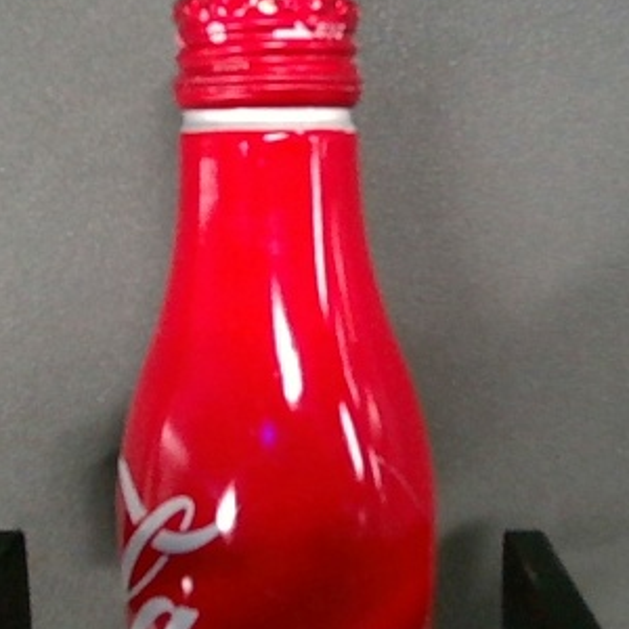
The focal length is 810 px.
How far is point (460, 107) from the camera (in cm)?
15.0
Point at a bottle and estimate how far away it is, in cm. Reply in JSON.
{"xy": [277, 472], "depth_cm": 12.1}
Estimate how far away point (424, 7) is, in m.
0.147
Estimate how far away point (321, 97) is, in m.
0.124
